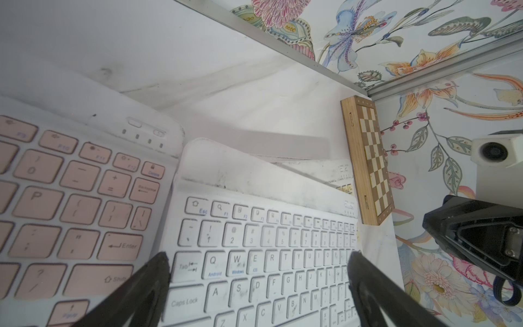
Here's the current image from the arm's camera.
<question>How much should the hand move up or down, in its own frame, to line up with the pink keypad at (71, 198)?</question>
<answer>Up 2.3 cm</answer>
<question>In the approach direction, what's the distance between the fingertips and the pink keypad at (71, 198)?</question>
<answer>Roughly 2.1 cm</answer>
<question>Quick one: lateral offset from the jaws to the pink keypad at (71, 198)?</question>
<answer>Left 10.7 cm</answer>
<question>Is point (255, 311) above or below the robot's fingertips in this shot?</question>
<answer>Below</answer>
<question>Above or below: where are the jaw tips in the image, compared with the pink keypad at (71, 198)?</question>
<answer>Below</answer>
